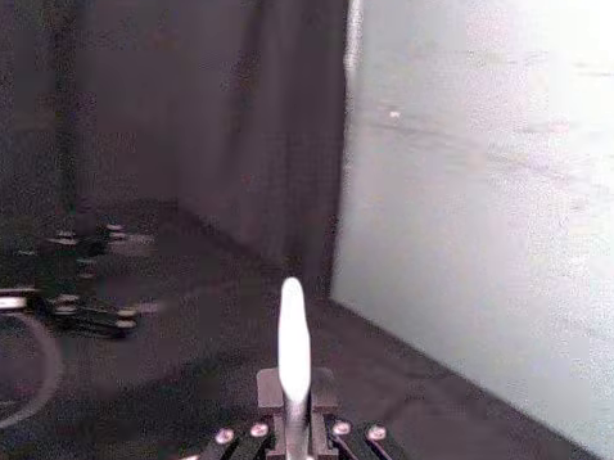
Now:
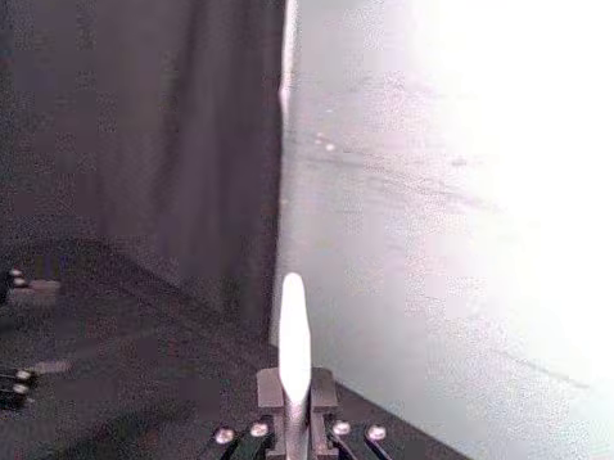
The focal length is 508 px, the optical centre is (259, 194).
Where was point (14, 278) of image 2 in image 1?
[112, 232]
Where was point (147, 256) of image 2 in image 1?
[216, 217]
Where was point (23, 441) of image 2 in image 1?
[124, 369]
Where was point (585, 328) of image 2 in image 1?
out of view
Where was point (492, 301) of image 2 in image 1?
[556, 267]
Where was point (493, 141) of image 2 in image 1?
[564, 108]
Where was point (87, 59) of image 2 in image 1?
[163, 31]
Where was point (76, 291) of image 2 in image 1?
[156, 246]
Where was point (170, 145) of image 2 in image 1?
[239, 112]
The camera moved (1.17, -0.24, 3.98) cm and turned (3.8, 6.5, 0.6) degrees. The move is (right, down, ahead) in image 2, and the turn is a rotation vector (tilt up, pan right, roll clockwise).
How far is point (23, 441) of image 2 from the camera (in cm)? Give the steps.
Same point in image 1: (124, 369)
Lens distortion: small
With the camera's turn undone = (124, 369) rotated by (-3.8, -6.5, -0.6) degrees = (58, 417)
Parallax in x = 58 - 23 = 35 px
Pixels from centre = 58 - 259 = -201 px
Depth = (focal length · move right - pixels from centre · move ahead) / parallax = (508 · 1.17 - (-201) · 3.98) / 35 = (594.36 - (-799.98)) / 35 = 1394.34 / 35 = 39.8 cm
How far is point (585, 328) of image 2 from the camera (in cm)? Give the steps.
Same point in image 1: out of view, so can't triangulate
Estimated depth ≈ 61.4 cm
